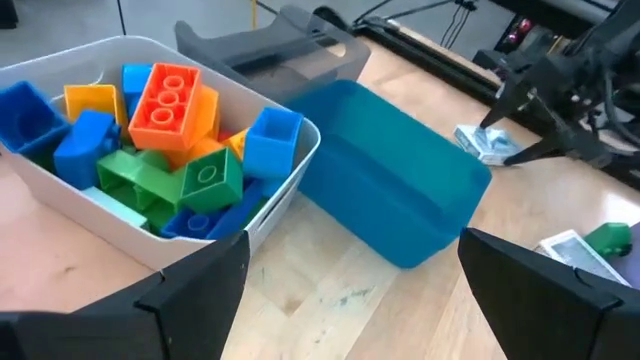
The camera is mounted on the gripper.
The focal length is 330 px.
How far to the left or right of where the gripper is pointing is the green block, in millimetres?
293 millimetres right
Compute the distance along the gripper's forward axis from the finger tips to the green block. Give it in millimetres.
approximately 203 millimetres
